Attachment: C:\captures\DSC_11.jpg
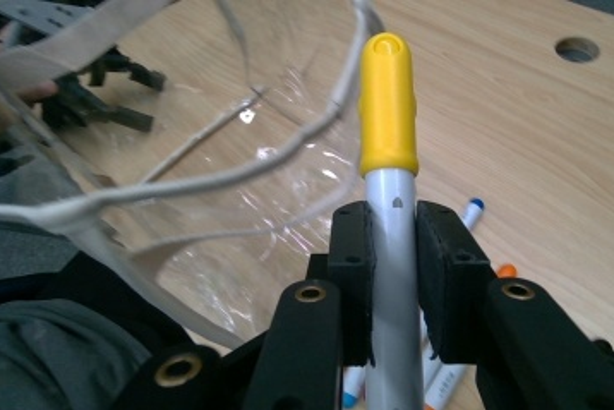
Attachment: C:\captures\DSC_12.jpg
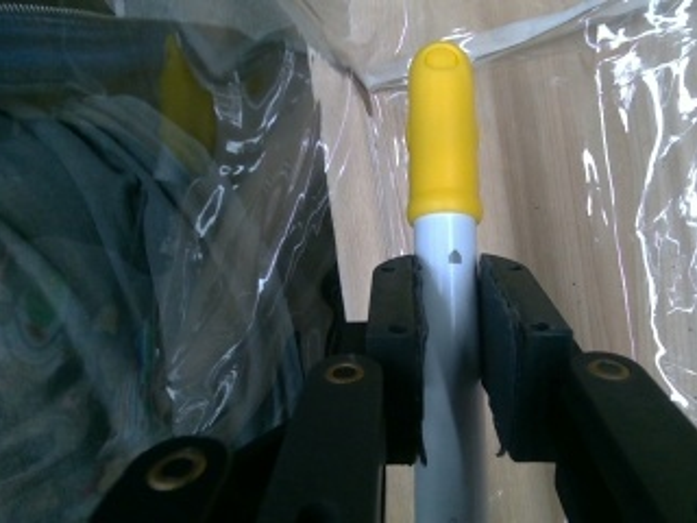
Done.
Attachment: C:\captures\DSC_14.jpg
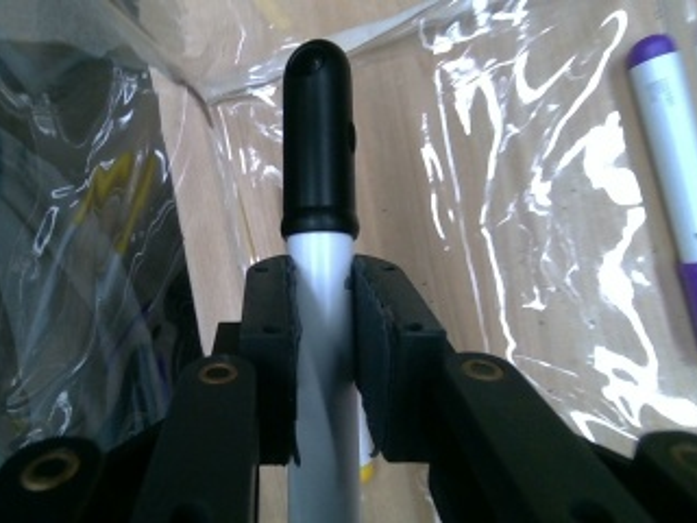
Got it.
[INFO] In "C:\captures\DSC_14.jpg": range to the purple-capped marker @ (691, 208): 18 cm
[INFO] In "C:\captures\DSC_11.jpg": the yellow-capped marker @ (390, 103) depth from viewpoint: 12 cm
